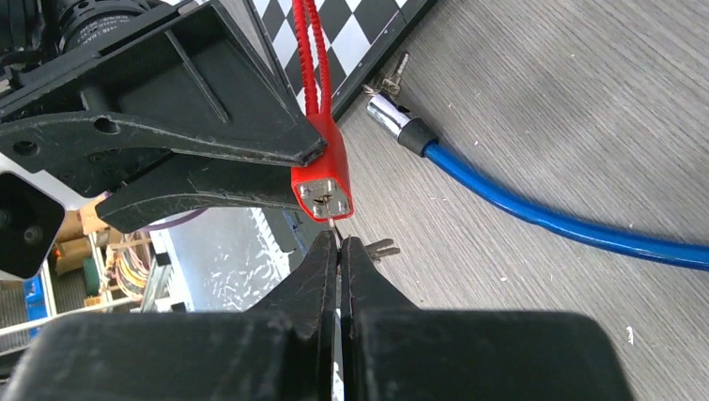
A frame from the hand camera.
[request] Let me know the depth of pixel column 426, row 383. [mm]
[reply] Approx. 31mm
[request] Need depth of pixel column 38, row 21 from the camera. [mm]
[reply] Approx. 206mm
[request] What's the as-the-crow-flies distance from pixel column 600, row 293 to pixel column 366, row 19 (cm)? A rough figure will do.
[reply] Approx. 25cm
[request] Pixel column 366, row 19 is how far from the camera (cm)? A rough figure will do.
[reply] Approx. 31cm
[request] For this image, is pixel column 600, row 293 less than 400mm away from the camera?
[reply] Yes
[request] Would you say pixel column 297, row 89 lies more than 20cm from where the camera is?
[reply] Yes
